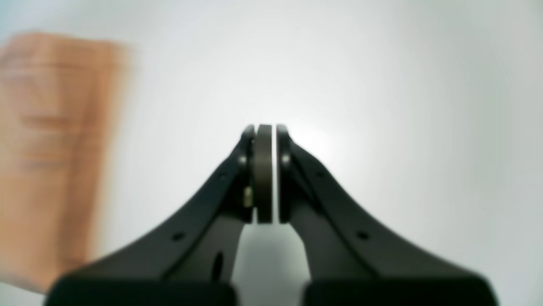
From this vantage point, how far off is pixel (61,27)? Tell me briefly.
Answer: From the lens, pixel (61,27) is about 9.5 in away.
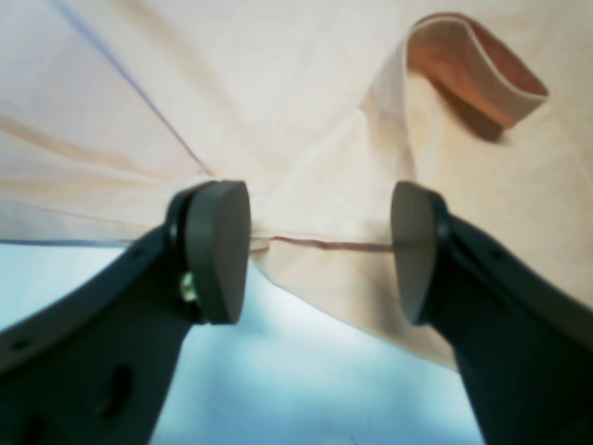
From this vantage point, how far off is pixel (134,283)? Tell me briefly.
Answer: From the lens, pixel (134,283) is about 2.9 in away.
